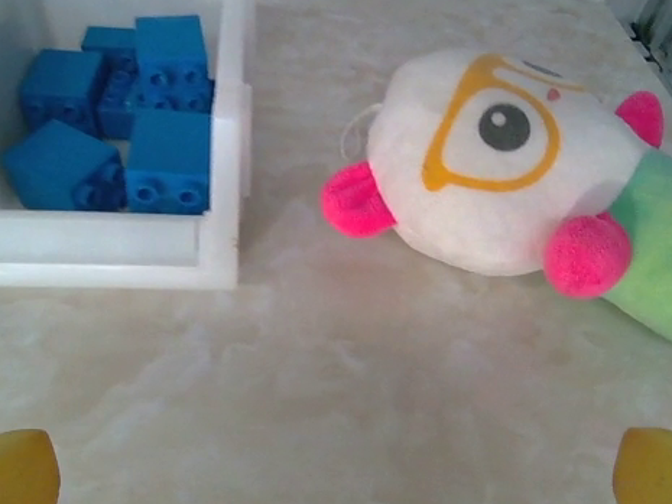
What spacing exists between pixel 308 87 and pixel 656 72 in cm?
27.5

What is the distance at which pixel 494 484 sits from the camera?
0.692 feet

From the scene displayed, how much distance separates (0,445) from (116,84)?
25.1 cm

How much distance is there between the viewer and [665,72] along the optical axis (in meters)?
0.45

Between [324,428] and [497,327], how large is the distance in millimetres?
91

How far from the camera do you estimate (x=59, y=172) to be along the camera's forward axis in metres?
0.24

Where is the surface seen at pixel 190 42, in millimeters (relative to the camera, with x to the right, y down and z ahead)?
(-70, -100, 269)

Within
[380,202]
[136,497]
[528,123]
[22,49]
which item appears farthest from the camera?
[22,49]

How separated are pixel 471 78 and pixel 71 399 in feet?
0.67

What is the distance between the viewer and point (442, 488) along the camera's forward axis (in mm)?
208

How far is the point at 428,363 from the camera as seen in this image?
9.44 inches

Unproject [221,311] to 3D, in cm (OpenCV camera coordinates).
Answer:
(-4.9, 2.5, 24.6)

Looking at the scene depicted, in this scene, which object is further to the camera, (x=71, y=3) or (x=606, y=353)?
(x=71, y=3)

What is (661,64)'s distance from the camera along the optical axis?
461 mm

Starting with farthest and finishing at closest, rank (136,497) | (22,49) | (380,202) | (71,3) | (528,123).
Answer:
(71,3) > (22,49) > (380,202) > (528,123) > (136,497)

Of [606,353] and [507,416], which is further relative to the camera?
[606,353]

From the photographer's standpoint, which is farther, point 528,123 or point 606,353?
point 606,353

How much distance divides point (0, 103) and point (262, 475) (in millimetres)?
199

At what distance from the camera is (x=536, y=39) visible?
16.35 inches

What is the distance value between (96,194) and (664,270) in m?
0.23

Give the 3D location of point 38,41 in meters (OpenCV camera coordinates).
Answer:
(-0.155, -0.110, 0.292)

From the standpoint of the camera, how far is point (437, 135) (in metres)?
0.23

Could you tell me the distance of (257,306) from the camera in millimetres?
249
